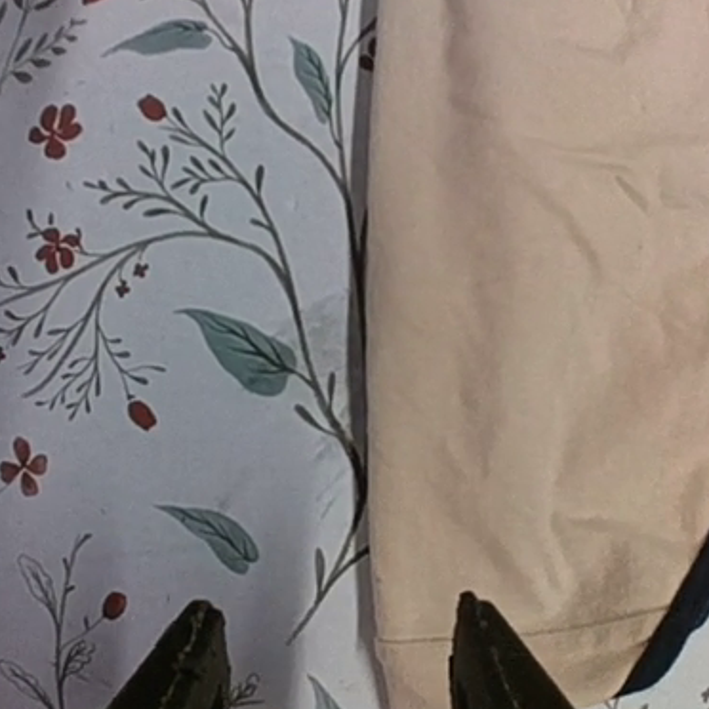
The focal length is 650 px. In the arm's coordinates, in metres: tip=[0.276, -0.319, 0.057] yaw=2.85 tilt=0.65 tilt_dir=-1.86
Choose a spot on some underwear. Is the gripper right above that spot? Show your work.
Underwear: pixel (631, 262)
Spot straight below the gripper: (343, 565)
Error right in the image ≈ 0.078 m
Error up in the image ≈ 0.075 m
Image right, in the arm's axes = (cos(yaw), sin(yaw)) = (cos(2.85), sin(2.85)) = (-0.958, 0.287)
Image up, in the arm's axes = (-sin(yaw), cos(yaw)) = (-0.287, -0.958)
Move = error right · image right + error up · image up = 0.078 · (-0.958, 0.287) + 0.075 · (-0.287, -0.958) = (-0.096, -0.049) m
Goal = tip + move = (0.276, -0.319) + (-0.096, -0.049) = (0.180, -0.368) m
Distance to move = √((-0.096)² + (-0.049)²) = 0.108 m
Lined up (within 0.02 m)? 0.108 ≥ 0.02, so no
